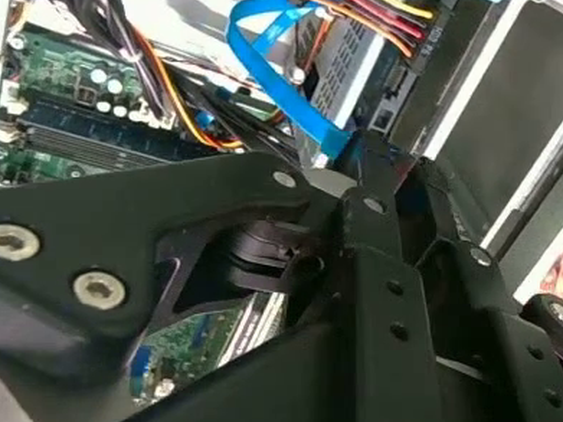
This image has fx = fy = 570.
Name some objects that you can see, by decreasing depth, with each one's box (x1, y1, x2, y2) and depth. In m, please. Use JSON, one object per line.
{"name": "green circuit board", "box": [130, 308, 242, 403], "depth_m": 0.461}
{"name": "green circuit board", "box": [16, 30, 143, 108], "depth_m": 0.321}

